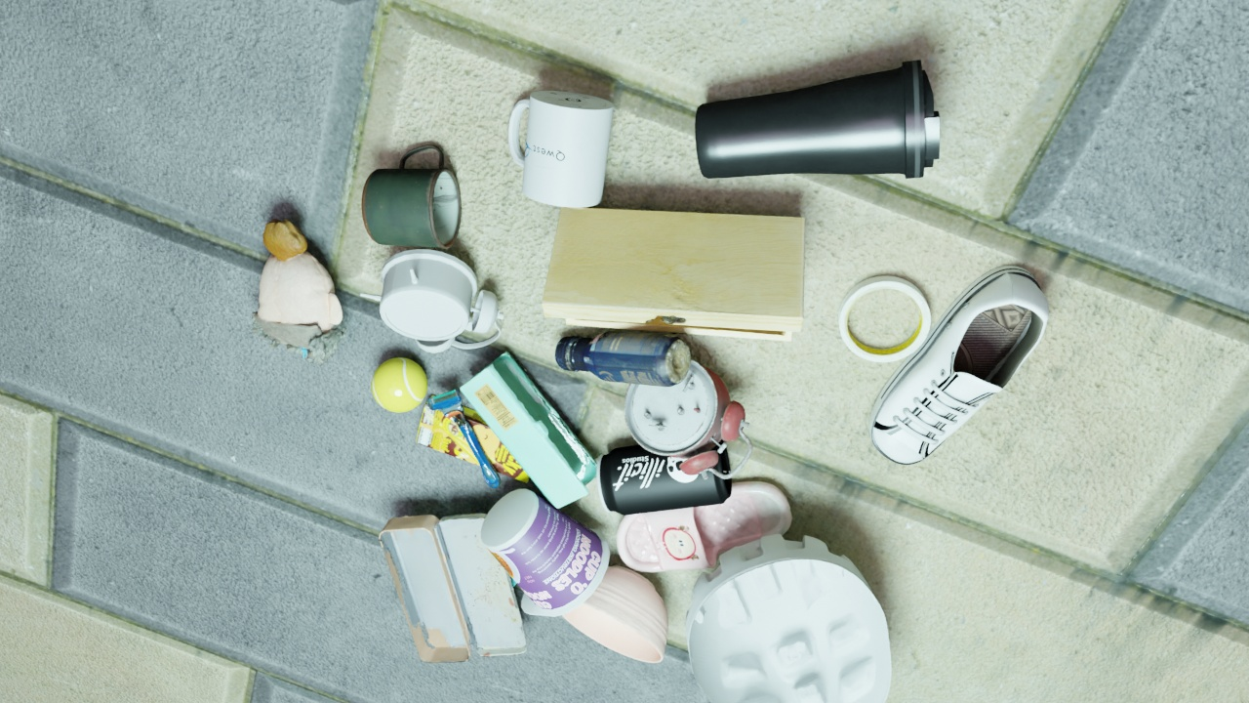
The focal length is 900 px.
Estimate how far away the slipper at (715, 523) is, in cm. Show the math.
Edge pixels: (618, 555), (789, 503)
Real span across the line of sight ≈ 21.7 cm
Span in the image = √((789 − 618)² + (555 − 503)²) = 179 px
Distance from the camera = focal length × real span ÷ span in the image = 900 × 21.7 ÷ 179 = 109.1 cm
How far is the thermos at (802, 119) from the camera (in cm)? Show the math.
Edge pixels: (699, 167), (939, 116)
Real span across the line of sight ≈ 23.4 cm
Span in the image = √((939 − 699)² + (167 − 116)²) = 245 px
Distance from the camera = focal length × real span ÷ span in the image = 900 × 23.4 ÷ 245 = 86.0 cm
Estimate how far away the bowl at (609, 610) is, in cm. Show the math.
Edge pixels: (580, 604), (663, 659)
Real span across the line of sight ≈ 12.5 cm
Span in the image = √((663 − 580)² + (659 − 604)²) = 100 px
Distance from the camera = focal length × real span ÷ span in the image = 900 × 12.5 ÷ 100 = 112.5 cm
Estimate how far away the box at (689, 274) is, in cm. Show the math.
Edge pixels: (548, 264), (803, 281)
Real span across the line of sight ≈ 26.2 cm
Span in the image = √((803 − 548)² + (281 − 264)²) = 256 px
Distance from the camera = focal length × real span ÷ span in the image = 900 × 26.2 ÷ 256 = 92.1 cm
